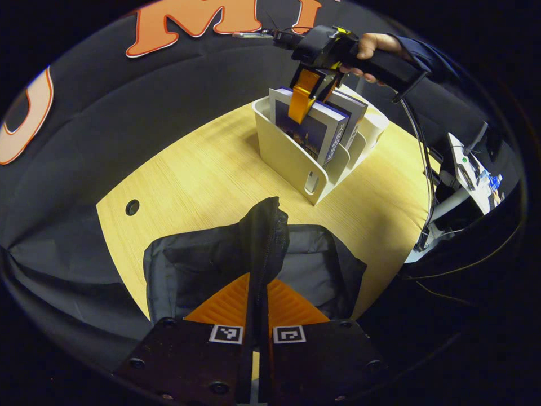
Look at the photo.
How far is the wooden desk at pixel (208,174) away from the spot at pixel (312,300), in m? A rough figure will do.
0.46

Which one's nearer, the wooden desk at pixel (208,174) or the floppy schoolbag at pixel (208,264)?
floppy schoolbag

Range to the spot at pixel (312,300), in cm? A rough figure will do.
33

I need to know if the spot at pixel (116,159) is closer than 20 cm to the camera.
no

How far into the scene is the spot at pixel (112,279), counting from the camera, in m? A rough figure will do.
0.54

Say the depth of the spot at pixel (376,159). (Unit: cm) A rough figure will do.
53

